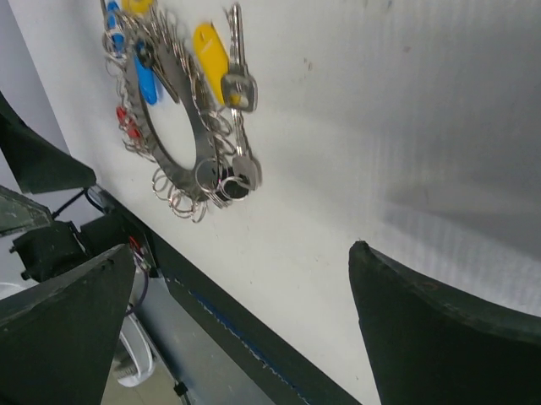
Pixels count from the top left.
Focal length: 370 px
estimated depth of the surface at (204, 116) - 233 millimetres
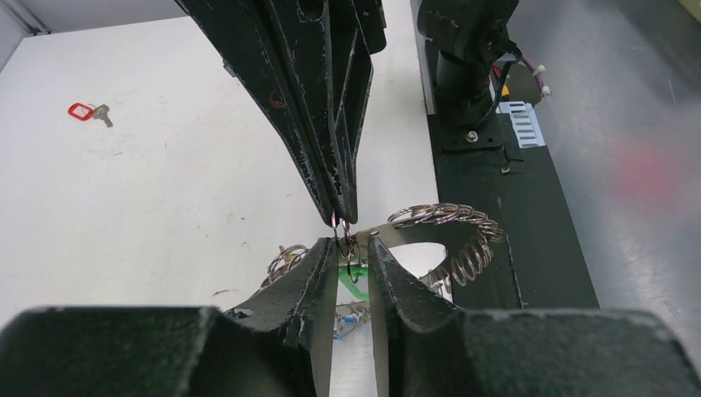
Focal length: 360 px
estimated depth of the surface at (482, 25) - 336 millimetres
